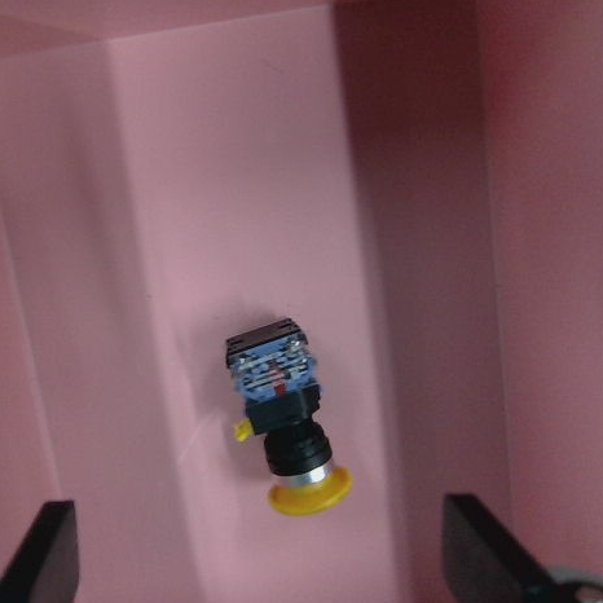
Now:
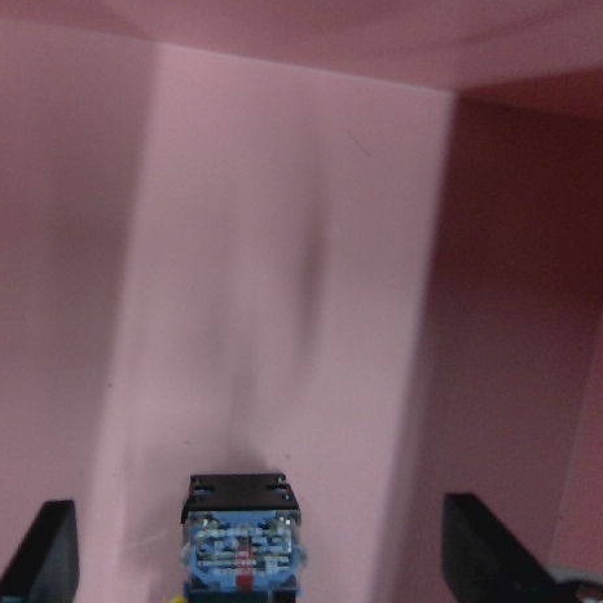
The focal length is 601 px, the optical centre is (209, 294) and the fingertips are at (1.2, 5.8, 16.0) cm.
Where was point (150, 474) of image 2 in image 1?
[197, 347]
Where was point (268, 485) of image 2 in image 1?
[279, 326]
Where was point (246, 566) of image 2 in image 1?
[278, 378]
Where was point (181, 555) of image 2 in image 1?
[233, 386]
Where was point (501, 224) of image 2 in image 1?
[392, 90]
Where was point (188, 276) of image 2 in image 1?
[179, 202]
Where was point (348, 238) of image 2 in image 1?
[284, 137]
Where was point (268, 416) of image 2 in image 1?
[266, 281]
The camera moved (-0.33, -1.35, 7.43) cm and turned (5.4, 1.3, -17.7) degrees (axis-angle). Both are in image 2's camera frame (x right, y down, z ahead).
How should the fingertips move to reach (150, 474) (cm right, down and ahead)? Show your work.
Same point in image 1: (197, 347)
Lens distortion: small
Without the rotation = (197, 347) rotated by (-5.4, -1.3, 17.7) degrees = (159, 396)
Disparity in y = 396 − 474 = -78 px
Pixels from centre = 396 − 294 = 102 px
Depth = (focal length × move down − pixels from centre × move ahead) ÷ disparity = (601 × (-1.35) − 102 × 7.43) ÷ (-78) = (-811.35 − 757.86) ÷ (-78) = -1569.21 ÷ (-78) = 20.1 cm
Right of the camera = (x − centre x) × depth ÷ focal length = (150 − 209) × 20.1 ÷ 601 = -2.0 cm
Down from the camera = (y − centre y) × depth ÷ focal length = (474 − 294) × 20.1 ÷ 601 = 6.0 cm
Offset = (right, down, depth) − fingertips = (-2.0, 6.0, 20.1) − (1.2, 5.8, 16.0) = (-3.2, 0.2, 4.1) cm
Is that point where the fingertips would close? no
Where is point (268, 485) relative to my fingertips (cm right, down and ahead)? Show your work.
Same point in image 1: (279, 326)
Lens distortion: small
Without the rotation = (279, 326) rotated by (-5.4, -1.3, 17.7) degrees = (244, 400)
Disparity in y = 400 − 485 = -85 px
Pixels from centre = 400 − 294 = 106 px
Depth = (focal length × move down − pixels from centre × move ahead) ÷ disparity = (601 × (-1.35) − 106 × 7.43) ÷ (-85) = (-811.35 − 787.58) ÷ (-85) = -1598.93 ÷ (-85) = 18.8 cm
Right of the camera = (x − centre x) × depth ÷ focal length = (268 − 209) × 18.8 ÷ 601 = 1.8 cm
Down from the camera = (y − centre y) × depth ÷ focal length = (485 − 294) × 18.8 ÷ 601 = 6.0 cm
Offset = (right, down, depth) − fingertips = (1.8, 6.0, 18.8) − (1.2, 5.8, 16.0) = (0.6, 0.2, 2.8) cm
Is that point where the fingertips would close? no
